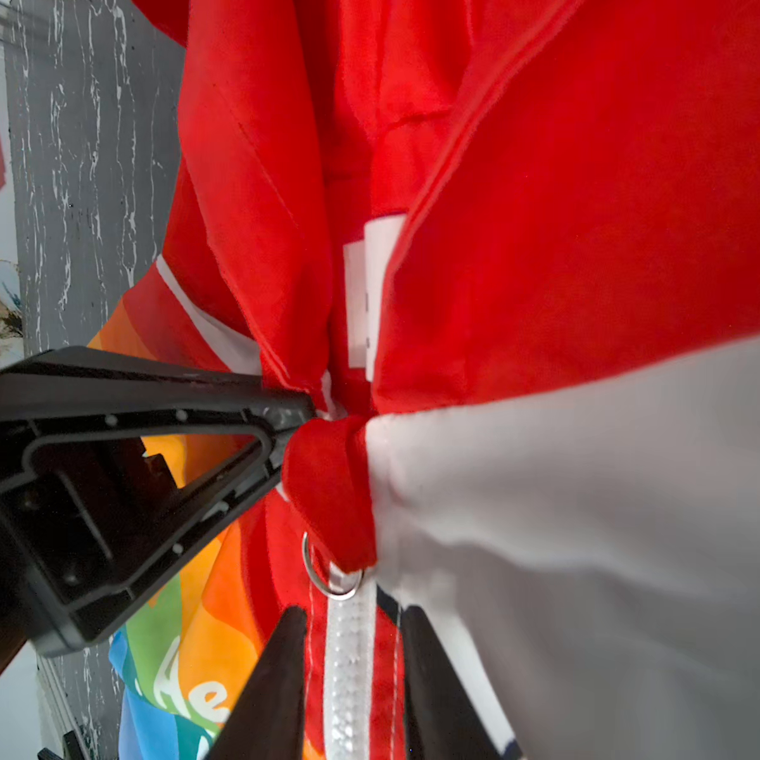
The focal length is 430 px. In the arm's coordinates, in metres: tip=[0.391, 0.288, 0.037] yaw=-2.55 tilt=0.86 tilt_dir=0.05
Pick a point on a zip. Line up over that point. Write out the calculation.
Zip: at (347, 671)
Going straight down, the gripper lands at: (361, 625)
Offset right in the image ≈ -0.003 m
Offset up in the image ≈ -0.011 m
Image right, in the arm's axes = (cos(yaw), sin(yaw)) = (cos(-2.55), sin(-2.55)) = (-0.830, -0.558)
Image up, in the arm's axes = (-sin(yaw), cos(yaw)) = (0.558, -0.830)
Move = offset right · image right + offset up · image up = -0.003 · (-0.830, -0.558) + (-0.011) · (0.558, -0.830) = (-0.004, 0.011) m
Target = tip + move = (0.391, 0.288) + (-0.004, 0.011) = (0.387, 0.299) m
Length of the move = √((-0.004)² + 0.011²) = 0.012 m
Already lined up (within 0.02 m)? 0.012 < 0.02, so yes
